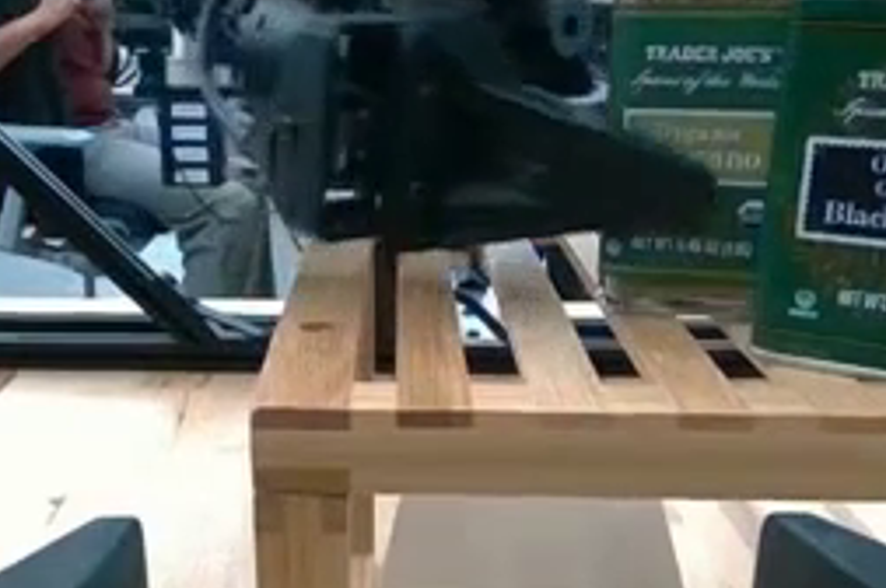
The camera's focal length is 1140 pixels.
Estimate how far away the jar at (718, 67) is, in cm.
24.4
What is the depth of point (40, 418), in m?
0.670
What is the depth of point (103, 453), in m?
0.620
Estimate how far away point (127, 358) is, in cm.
76.3
